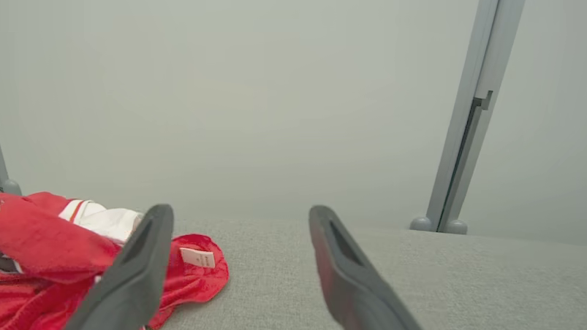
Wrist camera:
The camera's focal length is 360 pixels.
Question: Tell me the distance between the small white label at [198, 257] and pixel [360, 126]. [inches] Roughly is fine. Number only.
Answer: 18

Question: Tell me the distance between pixel [361, 157] and pixel [63, 66]. [inches] Roughly is fine. Number only.
Answer: 25

Question: Tell me the distance between pixel [404, 209] and pixel [251, 213]. [inches] Roughly is fine. Number only.
Answer: 13

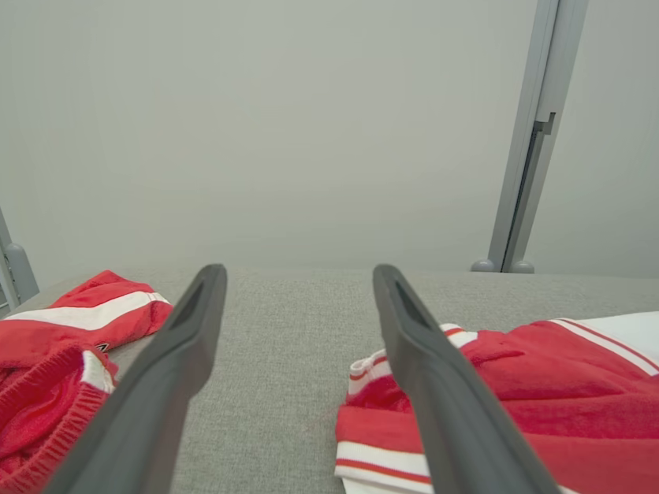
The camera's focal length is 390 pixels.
Question: Tell me the distance between the garment at [595, 418] and pixel [38, 84]. [inches] Roughly is fine. Number only.
Answer: 34

Question: Tell me the distance between pixel [77, 45] and pixel [142, 45]. [inches] Roughly is fine. Number only.
Answer: 5

Question: Tell me the distance between pixel [6, 405] and pixel [251, 62]. [inches] Roughly is fine. Number only.
Answer: 22

